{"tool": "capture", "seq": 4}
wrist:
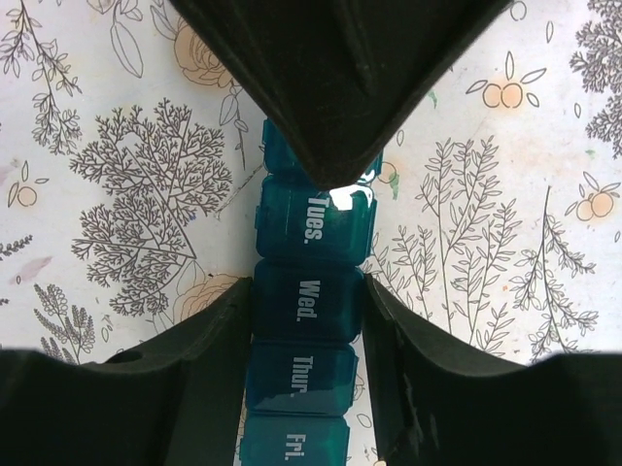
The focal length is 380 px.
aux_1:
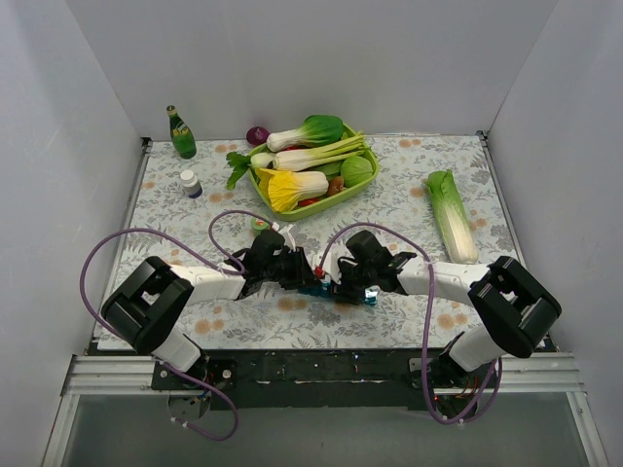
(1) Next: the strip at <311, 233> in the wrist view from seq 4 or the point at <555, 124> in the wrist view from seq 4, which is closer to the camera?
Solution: the strip at <311, 233> in the wrist view from seq 4
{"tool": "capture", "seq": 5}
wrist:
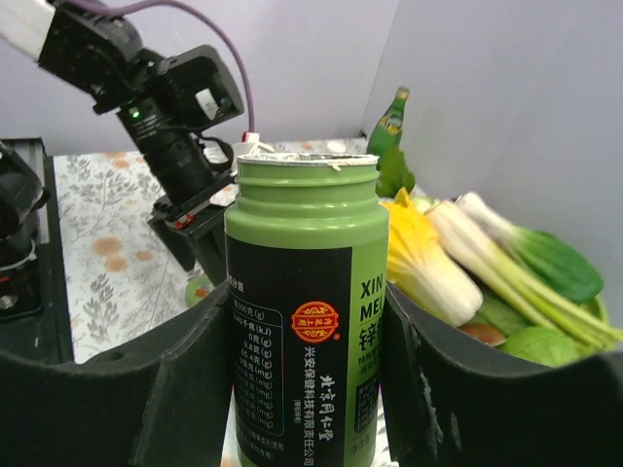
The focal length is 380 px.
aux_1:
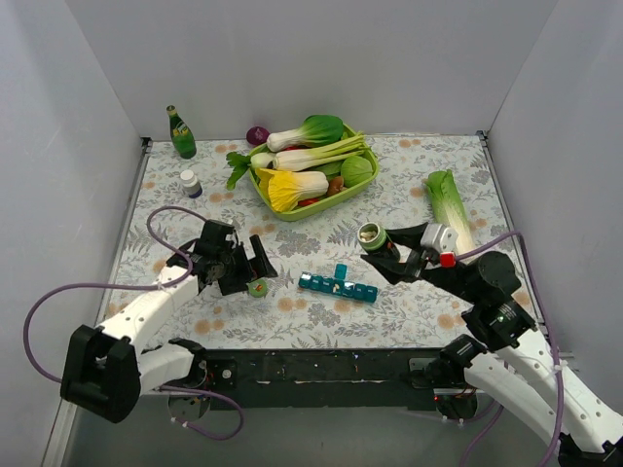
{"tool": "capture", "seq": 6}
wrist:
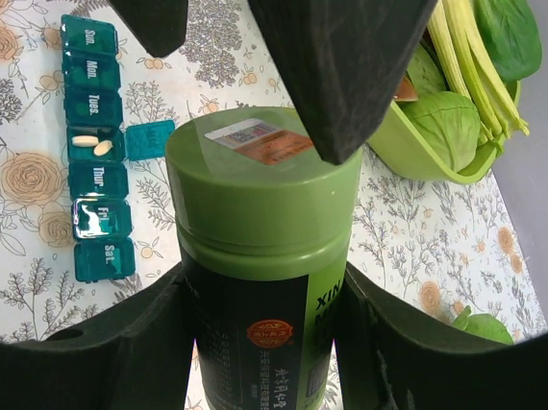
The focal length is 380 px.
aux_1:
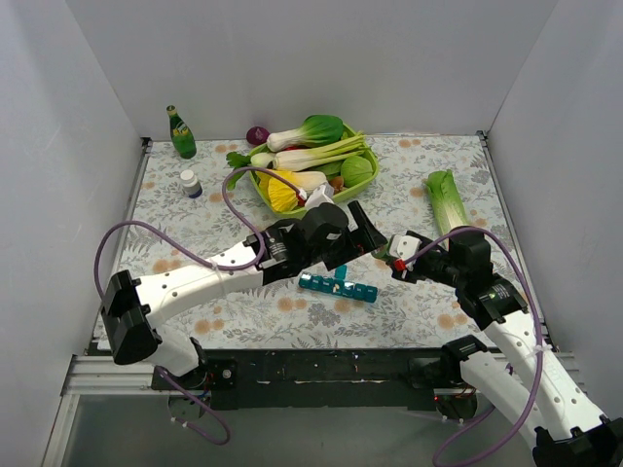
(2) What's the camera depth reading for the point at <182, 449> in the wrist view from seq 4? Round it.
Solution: approximately 3 in
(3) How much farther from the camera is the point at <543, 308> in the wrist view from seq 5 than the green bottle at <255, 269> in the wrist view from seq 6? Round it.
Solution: 17 in
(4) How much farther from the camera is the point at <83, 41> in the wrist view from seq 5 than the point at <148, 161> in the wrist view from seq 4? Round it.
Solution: 7 in
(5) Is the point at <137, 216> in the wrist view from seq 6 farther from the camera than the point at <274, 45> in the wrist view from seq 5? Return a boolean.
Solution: false
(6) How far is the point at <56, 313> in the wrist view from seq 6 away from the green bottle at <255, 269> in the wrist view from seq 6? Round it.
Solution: approximately 9 in
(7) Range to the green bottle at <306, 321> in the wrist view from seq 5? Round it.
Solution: approximately 4 in
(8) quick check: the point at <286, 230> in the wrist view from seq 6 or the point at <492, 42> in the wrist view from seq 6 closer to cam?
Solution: the point at <286, 230> in the wrist view from seq 6
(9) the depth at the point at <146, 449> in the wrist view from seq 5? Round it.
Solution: approximately 3 in
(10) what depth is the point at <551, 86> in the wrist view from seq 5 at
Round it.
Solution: approximately 24 in
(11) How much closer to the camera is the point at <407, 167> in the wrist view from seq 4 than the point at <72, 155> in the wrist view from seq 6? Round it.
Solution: 5 in
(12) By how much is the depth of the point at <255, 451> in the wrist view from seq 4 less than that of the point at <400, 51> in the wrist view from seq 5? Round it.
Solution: 29 in
